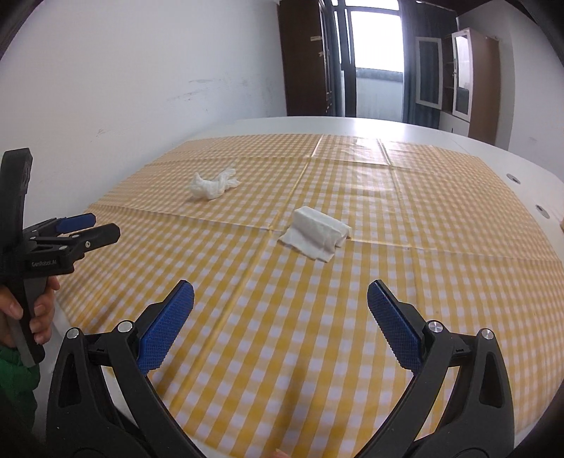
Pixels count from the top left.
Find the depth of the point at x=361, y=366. Roughly 0.160 m.
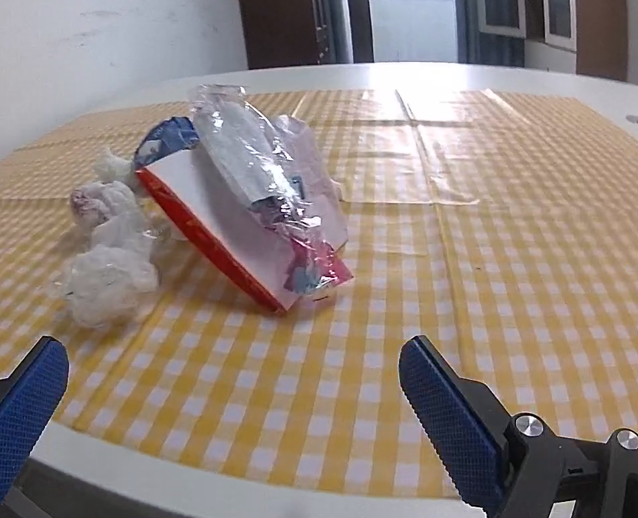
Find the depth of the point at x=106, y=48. Roughly 1.060 m.
